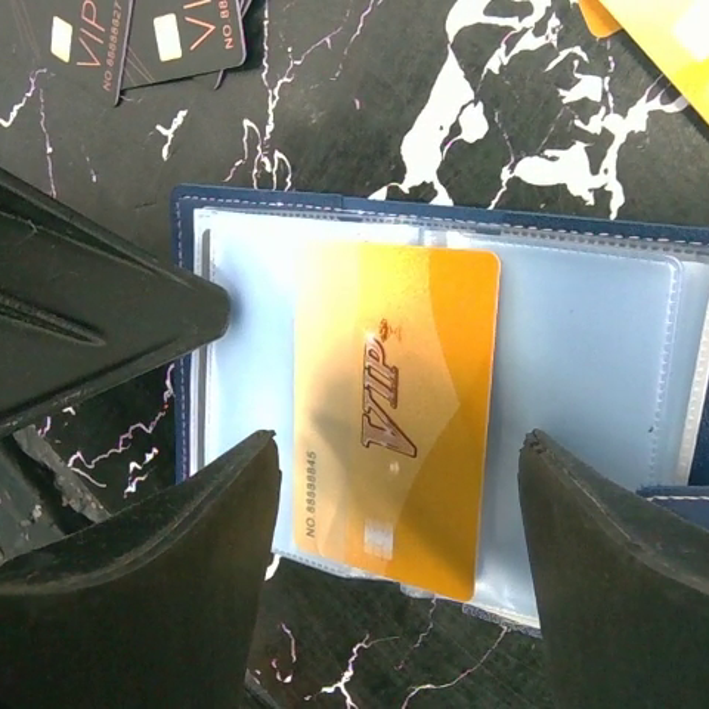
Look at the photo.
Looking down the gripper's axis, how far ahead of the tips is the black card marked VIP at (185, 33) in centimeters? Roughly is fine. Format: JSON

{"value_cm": 10}

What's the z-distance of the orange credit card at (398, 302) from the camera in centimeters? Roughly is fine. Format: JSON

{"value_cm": 15}

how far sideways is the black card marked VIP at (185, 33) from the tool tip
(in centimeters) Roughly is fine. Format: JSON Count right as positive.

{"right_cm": -6}

